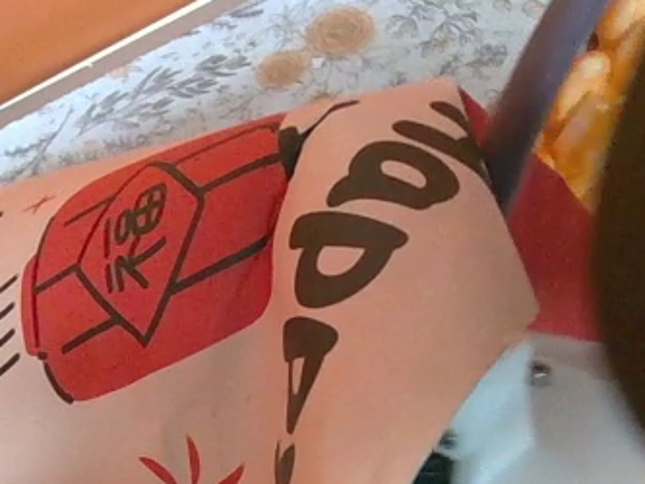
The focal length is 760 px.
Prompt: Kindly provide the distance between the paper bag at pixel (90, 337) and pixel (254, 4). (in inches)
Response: 14.4 inches

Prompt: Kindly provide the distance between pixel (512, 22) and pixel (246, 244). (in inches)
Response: 13.3 inches

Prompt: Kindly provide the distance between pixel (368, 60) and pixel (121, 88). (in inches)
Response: 5.8 inches

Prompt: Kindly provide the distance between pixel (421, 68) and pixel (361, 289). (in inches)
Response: 13.4 inches

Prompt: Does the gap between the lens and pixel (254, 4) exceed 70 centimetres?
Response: No

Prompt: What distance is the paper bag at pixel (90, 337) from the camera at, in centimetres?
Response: 14.8 centimetres

